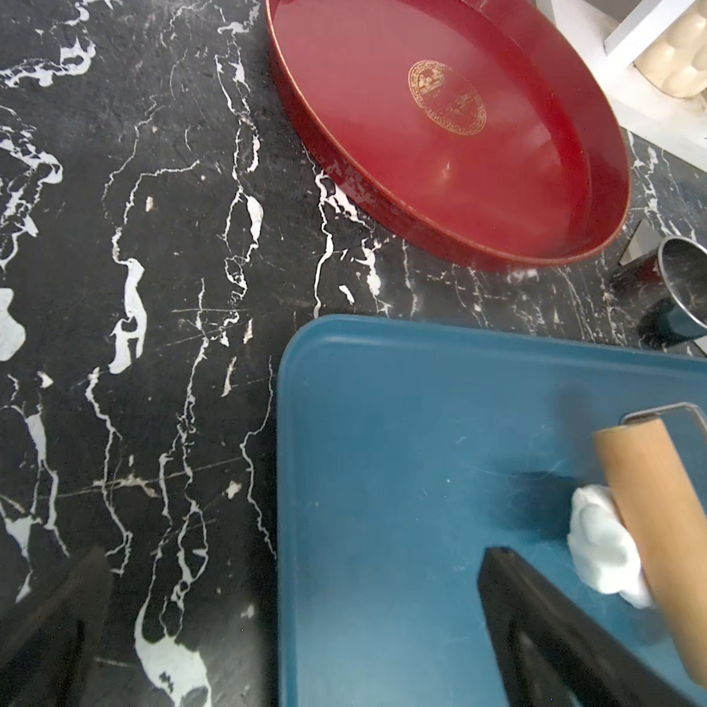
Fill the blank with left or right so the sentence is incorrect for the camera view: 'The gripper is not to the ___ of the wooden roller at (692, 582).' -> left
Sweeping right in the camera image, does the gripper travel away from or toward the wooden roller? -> toward
